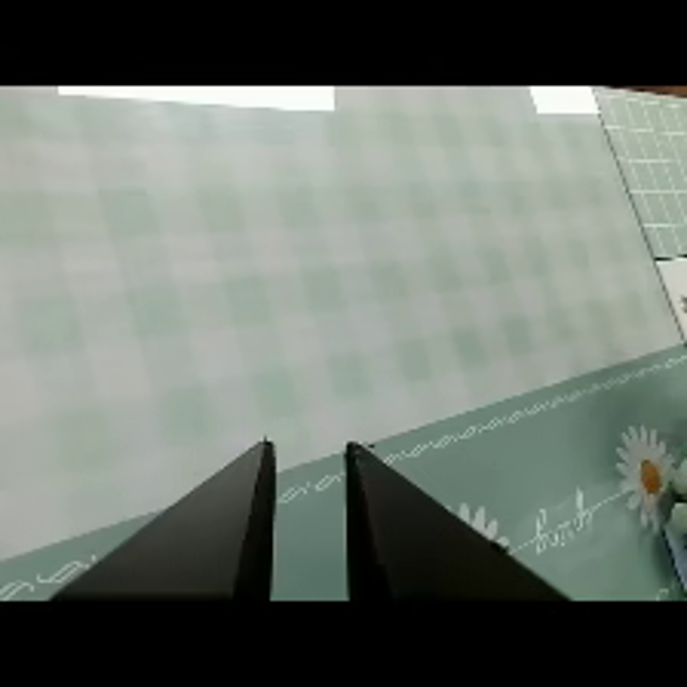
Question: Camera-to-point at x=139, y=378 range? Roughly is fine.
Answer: Roughly 506 millimetres.

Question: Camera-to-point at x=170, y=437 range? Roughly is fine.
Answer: Roughly 508 millimetres.

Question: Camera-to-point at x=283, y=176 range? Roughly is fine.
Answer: Roughly 636 millimetres.

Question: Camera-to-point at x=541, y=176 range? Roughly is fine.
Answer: Roughly 863 millimetres.

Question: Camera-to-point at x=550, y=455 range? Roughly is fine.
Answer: Roughly 732 millimetres.

